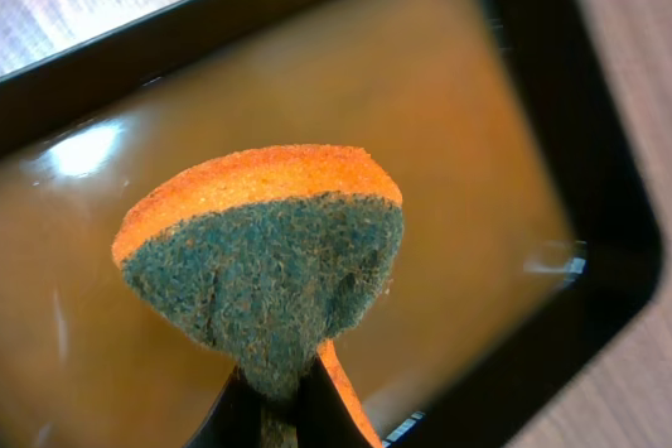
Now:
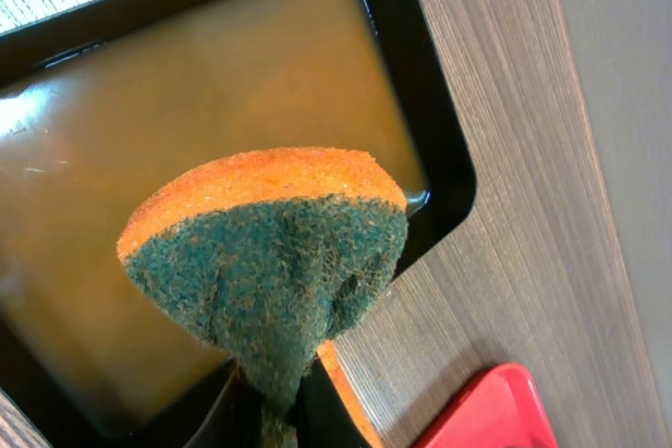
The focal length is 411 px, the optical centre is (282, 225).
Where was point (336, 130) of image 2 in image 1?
[452, 181]
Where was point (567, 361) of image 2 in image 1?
out of view
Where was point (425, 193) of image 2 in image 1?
[578, 261]
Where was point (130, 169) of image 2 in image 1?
hidden
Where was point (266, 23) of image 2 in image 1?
[358, 45]
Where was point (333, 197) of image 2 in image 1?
moved
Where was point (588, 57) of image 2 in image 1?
out of view
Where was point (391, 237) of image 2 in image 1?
on the gripper
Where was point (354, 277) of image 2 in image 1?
on the gripper
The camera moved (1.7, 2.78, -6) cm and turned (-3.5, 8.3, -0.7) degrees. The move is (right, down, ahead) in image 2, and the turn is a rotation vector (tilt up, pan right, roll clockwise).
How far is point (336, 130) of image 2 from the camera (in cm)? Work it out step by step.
Match in image 1: (452, 181)
Lens distortion: small
Corrected for the turn = (452, 181) rotated by (3.5, -8.3, 0.7) degrees = (387, 160)
Shift in x = 387 − 336 = 51 px
Pixels from centre = 387 − 282 = 105 px
Depth = (focal length × move right − pixels from centre × move ahead) ÷ shift = (411 × 1.7 − 105 × (-6)) ÷ 51 = (698.7 − (-630)) ÷ 51 = 1328.7 ÷ 51 = 26.1 cm
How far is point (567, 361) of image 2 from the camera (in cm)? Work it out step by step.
Match in image 1: out of view, so can't triangulate
Estimated depth ≈ 40.8 cm
